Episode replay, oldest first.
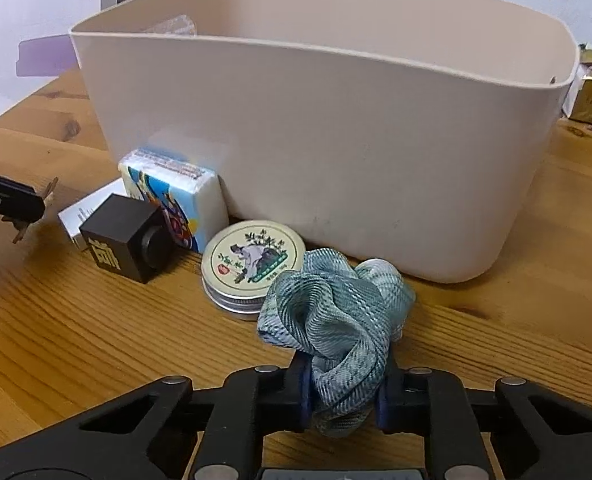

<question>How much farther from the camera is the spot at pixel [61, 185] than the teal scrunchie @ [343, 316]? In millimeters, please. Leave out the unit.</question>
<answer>184</answer>
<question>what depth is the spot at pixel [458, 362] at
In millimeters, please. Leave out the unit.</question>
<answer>181</answer>
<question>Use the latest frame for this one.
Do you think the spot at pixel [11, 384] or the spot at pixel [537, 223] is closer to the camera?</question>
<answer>spot at pixel [11, 384]</answer>
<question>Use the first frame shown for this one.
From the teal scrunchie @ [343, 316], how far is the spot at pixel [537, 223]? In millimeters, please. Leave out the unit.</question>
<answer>194</answer>
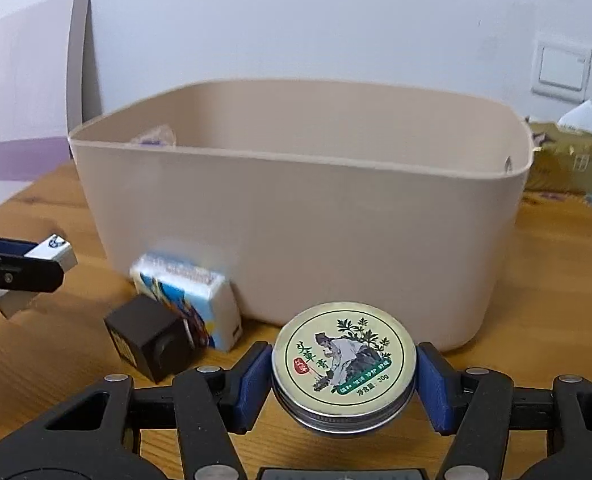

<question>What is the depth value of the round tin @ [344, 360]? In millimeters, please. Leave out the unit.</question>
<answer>132</answer>
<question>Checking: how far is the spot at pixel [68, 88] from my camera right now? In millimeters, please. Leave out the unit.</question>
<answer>696</answer>
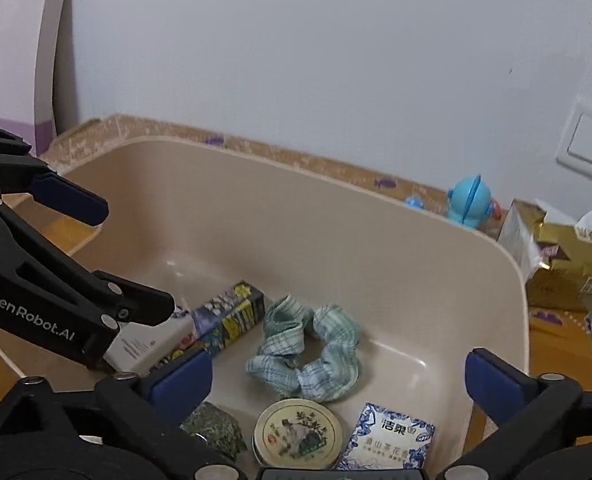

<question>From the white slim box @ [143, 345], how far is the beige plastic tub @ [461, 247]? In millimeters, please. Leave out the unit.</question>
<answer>215</answer>
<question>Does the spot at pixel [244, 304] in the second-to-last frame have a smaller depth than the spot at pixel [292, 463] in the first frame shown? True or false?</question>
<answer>False</answer>
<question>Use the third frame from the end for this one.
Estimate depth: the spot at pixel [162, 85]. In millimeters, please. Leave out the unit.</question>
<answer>194</answer>
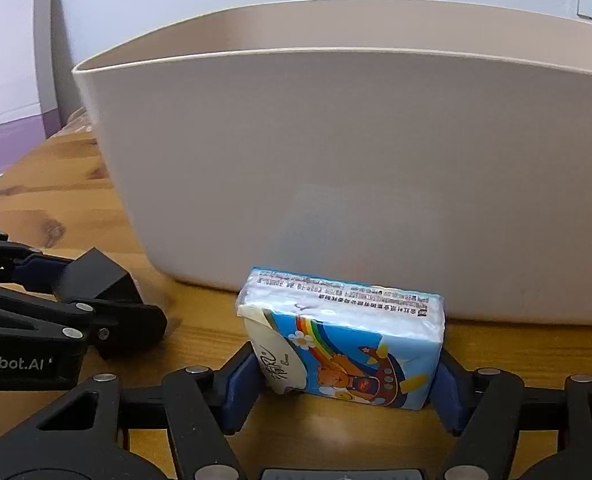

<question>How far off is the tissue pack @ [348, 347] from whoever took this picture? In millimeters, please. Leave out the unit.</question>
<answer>116</answer>
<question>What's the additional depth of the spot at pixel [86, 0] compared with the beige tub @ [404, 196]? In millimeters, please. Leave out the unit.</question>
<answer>439</answer>
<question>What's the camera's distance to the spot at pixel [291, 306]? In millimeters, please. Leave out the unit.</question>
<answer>118</answer>
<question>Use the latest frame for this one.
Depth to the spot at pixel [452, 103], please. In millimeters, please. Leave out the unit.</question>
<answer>124</answer>
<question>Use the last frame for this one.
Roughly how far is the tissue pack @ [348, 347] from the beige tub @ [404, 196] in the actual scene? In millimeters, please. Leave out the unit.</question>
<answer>62</answer>
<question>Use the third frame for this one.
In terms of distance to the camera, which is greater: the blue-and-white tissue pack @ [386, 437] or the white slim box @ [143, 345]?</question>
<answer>white slim box</answer>
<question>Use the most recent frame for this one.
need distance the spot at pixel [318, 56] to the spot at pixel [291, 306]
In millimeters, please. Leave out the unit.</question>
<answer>78</answer>
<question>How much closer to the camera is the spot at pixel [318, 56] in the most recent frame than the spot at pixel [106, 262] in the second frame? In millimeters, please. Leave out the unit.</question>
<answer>220</answer>
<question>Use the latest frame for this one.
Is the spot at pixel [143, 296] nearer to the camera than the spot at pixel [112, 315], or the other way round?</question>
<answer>spot at pixel [112, 315]</answer>
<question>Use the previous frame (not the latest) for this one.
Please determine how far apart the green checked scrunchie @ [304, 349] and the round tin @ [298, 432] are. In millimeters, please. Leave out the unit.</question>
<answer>61</answer>
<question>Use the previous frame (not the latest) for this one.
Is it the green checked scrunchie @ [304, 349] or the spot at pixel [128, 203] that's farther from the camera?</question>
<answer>spot at pixel [128, 203]</answer>
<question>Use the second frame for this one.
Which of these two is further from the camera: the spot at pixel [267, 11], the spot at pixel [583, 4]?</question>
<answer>spot at pixel [267, 11]</answer>
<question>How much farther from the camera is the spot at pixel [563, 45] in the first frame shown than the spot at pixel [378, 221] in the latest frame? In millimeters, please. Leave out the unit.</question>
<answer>40</answer>
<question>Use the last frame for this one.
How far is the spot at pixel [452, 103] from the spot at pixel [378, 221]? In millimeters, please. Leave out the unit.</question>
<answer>54</answer>
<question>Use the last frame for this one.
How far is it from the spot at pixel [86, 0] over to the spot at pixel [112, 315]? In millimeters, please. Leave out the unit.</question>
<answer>689</answer>
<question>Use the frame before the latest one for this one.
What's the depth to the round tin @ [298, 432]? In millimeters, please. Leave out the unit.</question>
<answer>232</answer>
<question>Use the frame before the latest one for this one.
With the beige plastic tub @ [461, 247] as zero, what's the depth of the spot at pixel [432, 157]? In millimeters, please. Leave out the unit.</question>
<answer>270</answer>
